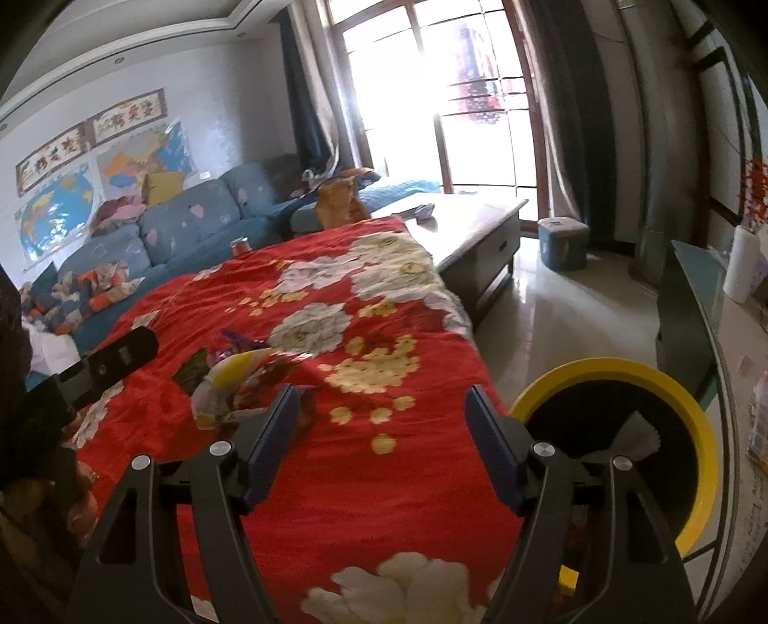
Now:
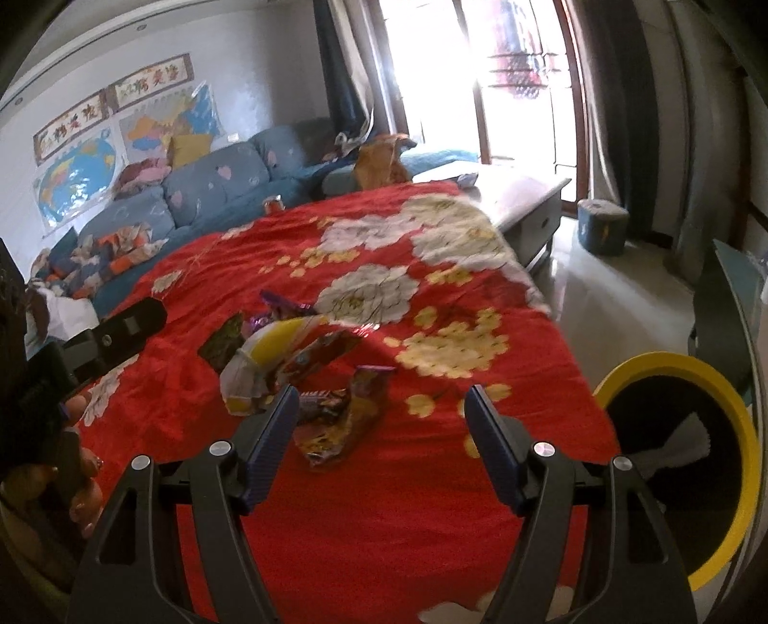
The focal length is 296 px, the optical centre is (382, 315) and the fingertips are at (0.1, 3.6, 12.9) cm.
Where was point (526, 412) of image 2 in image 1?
[428, 418]
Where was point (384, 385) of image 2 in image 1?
[312, 401]
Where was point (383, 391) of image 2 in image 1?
[311, 406]
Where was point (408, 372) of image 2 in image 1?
[333, 390]
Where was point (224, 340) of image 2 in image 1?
[193, 369]
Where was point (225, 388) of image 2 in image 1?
[195, 408]
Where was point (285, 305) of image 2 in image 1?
[243, 341]
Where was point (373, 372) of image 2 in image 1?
[302, 390]
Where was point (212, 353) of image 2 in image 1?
[184, 379]
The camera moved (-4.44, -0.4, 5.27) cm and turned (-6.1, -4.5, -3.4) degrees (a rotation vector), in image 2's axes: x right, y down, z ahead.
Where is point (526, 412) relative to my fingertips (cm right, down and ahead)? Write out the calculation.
Match in image 1: (428, 418)
Lens distortion: too large to triangulate
Depth by eye ~ 16.6 cm
Right of the camera ~ 9.3 cm
Down from the camera ~ 6.2 cm
Offset = (right, down, depth) - fingertips = (9.3, 6.2, 16.6) - (0.1, 3.6, 12.9) = (9.2, 2.6, 3.7) cm
Between the fingers? no
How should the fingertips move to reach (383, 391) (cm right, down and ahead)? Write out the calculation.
Match in image 1: (311, 406)
Lens distortion: too large to triangulate
Depth by eye ~ 19.2 cm
Right of the camera ~ 0.1 cm
Down from the camera ~ 5.1 cm
Offset = (right, down, depth) - fingertips = (0.1, 5.1, 19.2) - (0.1, 3.6, 12.9) = (0.0, 1.5, 6.3) cm
Between the fingers? no
